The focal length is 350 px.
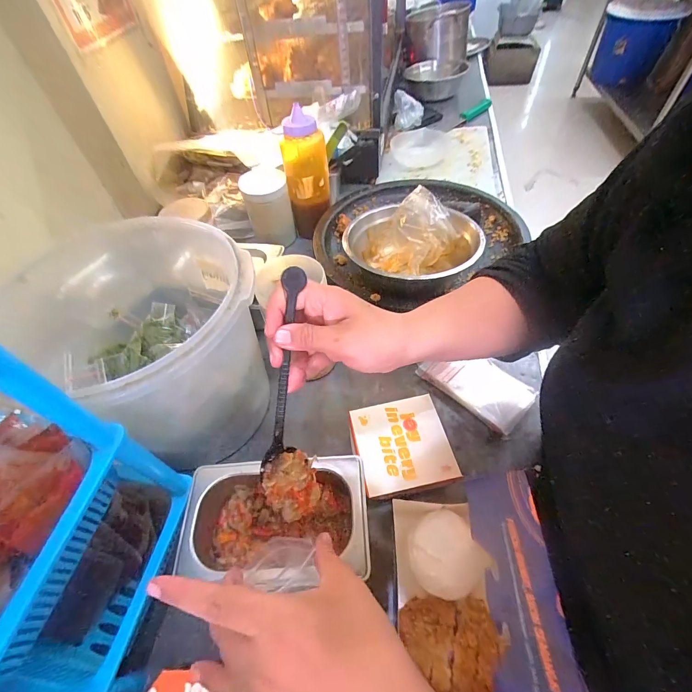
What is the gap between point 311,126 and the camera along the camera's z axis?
0.608 meters

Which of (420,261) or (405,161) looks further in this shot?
(405,161)

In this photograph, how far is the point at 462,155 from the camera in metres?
0.944

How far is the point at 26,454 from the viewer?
266 millimetres

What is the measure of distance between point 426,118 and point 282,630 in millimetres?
1310

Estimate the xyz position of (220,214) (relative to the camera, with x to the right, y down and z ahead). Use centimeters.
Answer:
(-26.4, -27.8, 73.9)

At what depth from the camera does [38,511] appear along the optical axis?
0.249 metres

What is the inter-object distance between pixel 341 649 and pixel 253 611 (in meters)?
0.053

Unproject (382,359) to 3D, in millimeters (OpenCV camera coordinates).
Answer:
(28, 10, 273)

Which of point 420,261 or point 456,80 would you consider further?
point 456,80

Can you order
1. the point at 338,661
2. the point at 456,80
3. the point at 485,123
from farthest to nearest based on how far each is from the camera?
the point at 456,80
the point at 485,123
the point at 338,661

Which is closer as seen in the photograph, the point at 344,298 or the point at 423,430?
the point at 344,298

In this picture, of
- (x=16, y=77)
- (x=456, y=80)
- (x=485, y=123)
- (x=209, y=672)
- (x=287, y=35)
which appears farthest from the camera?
(x=456, y=80)

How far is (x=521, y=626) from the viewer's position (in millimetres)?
237

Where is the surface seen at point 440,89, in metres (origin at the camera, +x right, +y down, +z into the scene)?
(0.328, -0.892, 1.217)

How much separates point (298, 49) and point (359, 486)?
2.854ft

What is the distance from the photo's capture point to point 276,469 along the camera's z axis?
0.300 metres

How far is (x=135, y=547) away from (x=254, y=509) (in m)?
0.139

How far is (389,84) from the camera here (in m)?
1.229

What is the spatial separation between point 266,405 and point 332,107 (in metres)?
0.659

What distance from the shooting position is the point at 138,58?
718 millimetres

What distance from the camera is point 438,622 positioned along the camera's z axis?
34.2cm

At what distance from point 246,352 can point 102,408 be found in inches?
6.30
